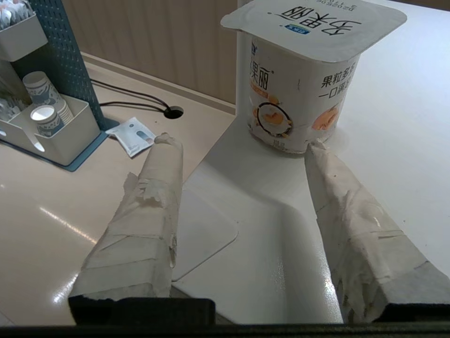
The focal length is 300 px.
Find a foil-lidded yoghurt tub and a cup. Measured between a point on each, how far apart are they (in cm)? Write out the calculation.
Foil-lidded yoghurt tub: pixel (312, 34), depth ≈ 12.6 cm
Cup: pixel (43, 115), depth ≈ 69.6 cm
Difference in the image plane ≈ 45.0 cm
Depth difference = 69.6 - 12.6 = 57.0 cm
Distance = sqrt(difference in the image plane^2 + depth difference^2) = sqrt(45.0^2 + 57.0^2) = 72.6 cm
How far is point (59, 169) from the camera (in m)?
0.778
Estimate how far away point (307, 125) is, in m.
0.151
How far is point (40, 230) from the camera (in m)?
0.666
